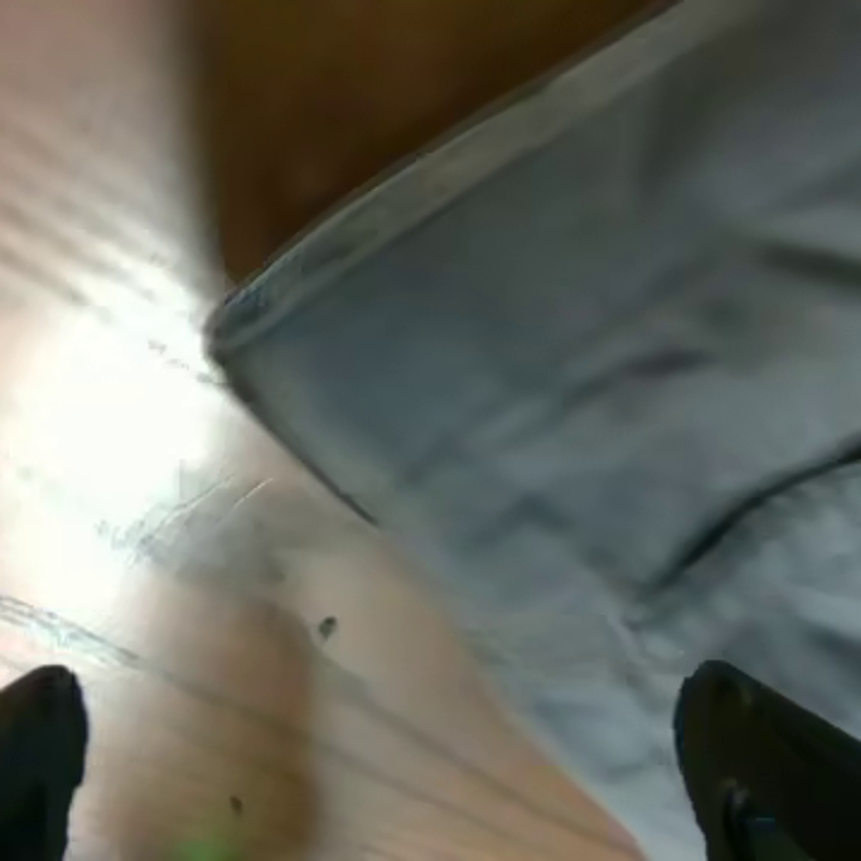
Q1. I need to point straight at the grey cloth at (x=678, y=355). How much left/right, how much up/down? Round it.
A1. right: 6 centimeters; up: 1 centimeter

